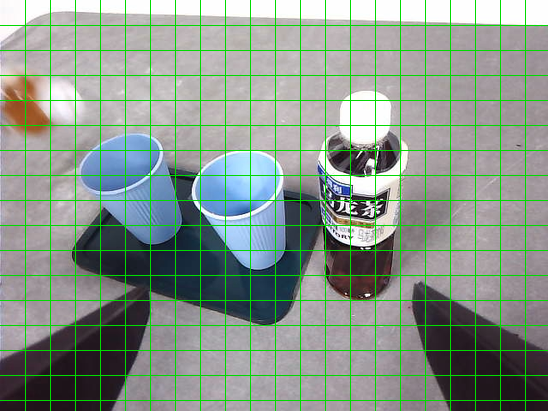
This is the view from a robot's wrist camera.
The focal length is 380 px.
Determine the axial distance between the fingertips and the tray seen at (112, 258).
Approx. 28.2 cm.
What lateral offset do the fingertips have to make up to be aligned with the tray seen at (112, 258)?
Left 19.0 cm.
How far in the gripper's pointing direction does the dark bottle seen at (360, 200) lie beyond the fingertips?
Approx. 13.5 cm.
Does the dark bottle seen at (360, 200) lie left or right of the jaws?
Right.
